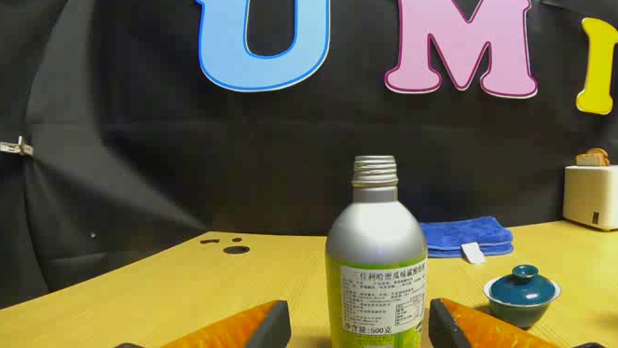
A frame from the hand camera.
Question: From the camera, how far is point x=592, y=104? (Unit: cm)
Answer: 47.4

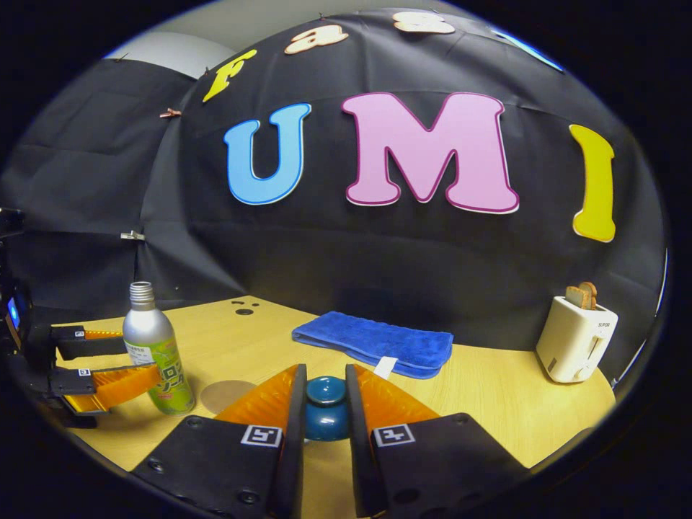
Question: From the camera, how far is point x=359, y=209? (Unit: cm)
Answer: 50.2

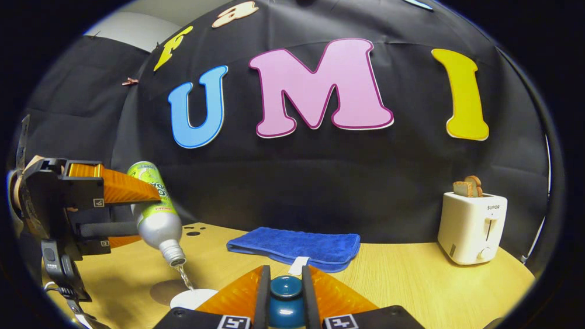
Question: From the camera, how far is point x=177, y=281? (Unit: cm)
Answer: 25.3

